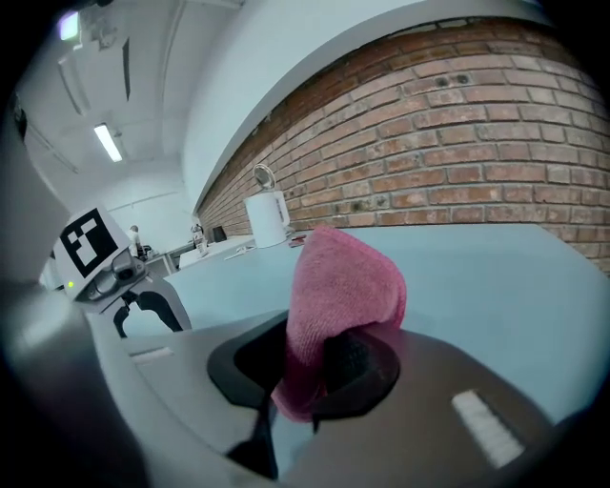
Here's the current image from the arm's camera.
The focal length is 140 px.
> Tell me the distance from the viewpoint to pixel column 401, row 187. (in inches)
15.5 inches
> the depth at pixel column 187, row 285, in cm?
36.5 centimeters
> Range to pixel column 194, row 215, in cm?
298.8 centimeters
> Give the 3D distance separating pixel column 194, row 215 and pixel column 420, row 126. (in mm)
4089 millimeters
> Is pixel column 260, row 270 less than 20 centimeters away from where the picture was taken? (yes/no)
no
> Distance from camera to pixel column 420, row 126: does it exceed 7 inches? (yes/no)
yes
